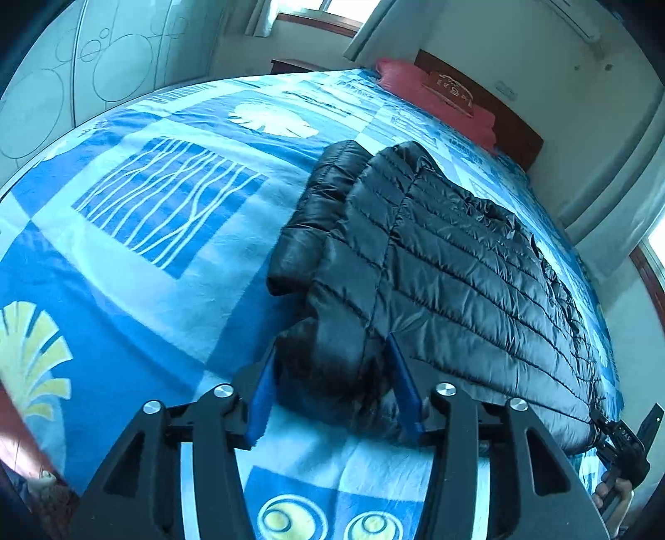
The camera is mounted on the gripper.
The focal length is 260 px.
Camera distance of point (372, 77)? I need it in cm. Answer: About 122.0 centimeters.
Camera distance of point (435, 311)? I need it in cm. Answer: About 14.6 centimeters.
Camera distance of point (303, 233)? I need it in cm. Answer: About 15.2 centimeters.
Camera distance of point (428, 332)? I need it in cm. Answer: About 13.7 centimeters.
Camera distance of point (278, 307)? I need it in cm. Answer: About 16.0 centimeters.
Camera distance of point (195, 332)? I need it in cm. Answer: About 13.1 centimeters.
